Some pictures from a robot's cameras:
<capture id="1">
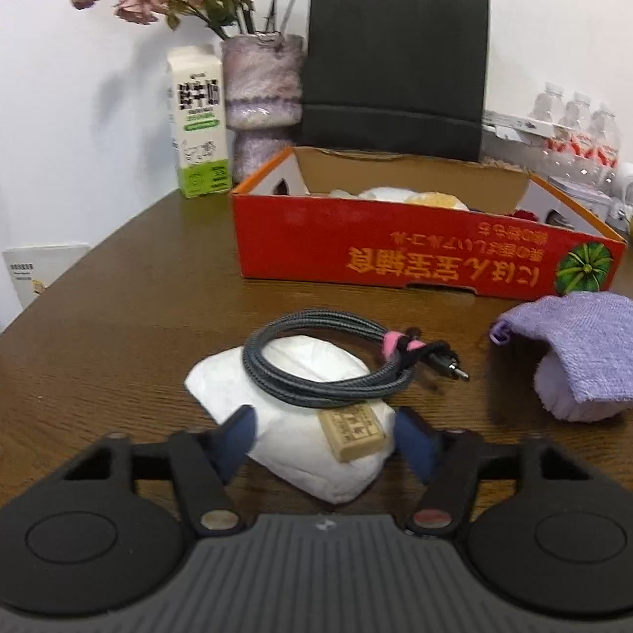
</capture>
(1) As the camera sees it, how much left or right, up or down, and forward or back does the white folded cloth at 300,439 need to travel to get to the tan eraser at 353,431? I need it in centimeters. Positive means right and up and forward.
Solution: 2.3, 0.5, -0.5
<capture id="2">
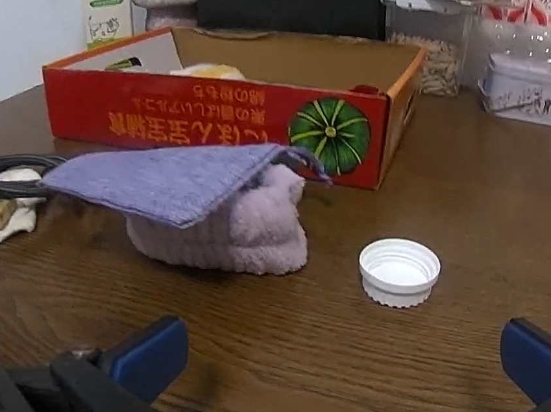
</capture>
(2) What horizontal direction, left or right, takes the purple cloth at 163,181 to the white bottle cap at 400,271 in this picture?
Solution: right
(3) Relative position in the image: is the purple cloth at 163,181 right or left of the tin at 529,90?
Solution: left
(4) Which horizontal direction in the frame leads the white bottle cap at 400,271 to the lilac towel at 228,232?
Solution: left
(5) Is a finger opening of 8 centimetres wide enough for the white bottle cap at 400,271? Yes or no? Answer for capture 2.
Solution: Yes.
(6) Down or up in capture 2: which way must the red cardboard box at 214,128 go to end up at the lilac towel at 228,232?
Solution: down
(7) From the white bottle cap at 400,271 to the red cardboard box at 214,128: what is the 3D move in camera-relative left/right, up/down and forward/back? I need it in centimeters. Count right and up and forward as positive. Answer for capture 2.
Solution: -12.9, 9.3, 11.9
